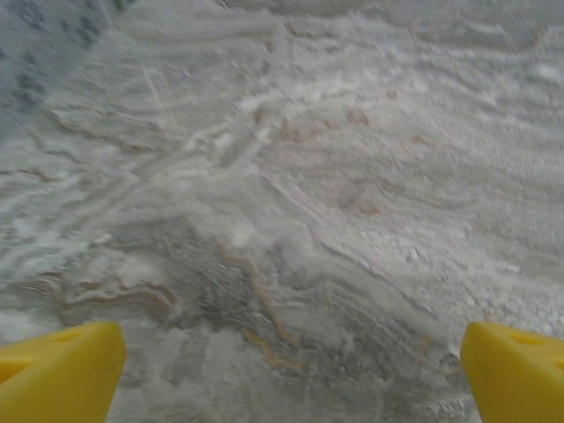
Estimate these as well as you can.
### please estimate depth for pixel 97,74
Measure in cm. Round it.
28 cm

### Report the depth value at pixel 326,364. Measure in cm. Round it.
13 cm

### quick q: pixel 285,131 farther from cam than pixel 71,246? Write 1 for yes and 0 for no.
1

